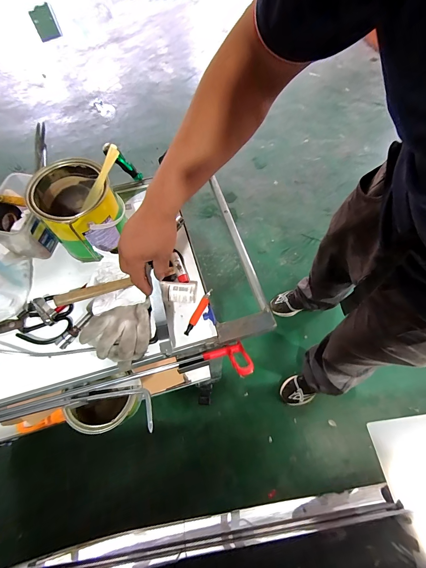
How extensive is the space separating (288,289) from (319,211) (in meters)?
0.512

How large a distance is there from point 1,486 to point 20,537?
0.633ft

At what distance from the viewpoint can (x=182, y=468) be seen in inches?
36.81

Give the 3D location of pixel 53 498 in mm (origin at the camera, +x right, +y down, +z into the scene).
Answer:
(-636, 856, 1088)

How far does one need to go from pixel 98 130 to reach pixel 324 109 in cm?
147.2

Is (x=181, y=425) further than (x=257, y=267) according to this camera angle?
No

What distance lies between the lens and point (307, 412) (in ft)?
3.692

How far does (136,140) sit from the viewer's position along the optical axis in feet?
5.825

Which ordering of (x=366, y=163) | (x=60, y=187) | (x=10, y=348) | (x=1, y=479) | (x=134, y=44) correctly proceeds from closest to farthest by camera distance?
(x=10, y=348)
(x=60, y=187)
(x=1, y=479)
(x=366, y=163)
(x=134, y=44)

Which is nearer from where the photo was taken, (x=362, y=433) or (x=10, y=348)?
(x=10, y=348)

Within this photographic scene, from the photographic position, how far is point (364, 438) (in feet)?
3.500

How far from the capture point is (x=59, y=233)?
544 millimetres

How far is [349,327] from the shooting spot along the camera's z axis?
0.646m

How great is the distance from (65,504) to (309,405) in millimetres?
1055

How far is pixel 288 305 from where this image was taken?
1.252 meters

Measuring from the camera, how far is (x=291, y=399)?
108.3 cm

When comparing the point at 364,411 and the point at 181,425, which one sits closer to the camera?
the point at 181,425

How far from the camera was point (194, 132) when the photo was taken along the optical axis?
1.177ft

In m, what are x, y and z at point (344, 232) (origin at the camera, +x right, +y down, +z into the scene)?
(0.282, -0.110, 0.585)

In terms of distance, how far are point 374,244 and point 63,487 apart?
142.3cm

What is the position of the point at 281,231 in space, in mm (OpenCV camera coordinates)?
(368, -282, 1467)

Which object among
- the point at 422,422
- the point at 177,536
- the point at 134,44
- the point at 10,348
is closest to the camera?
the point at 10,348

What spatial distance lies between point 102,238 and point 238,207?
1.070 metres
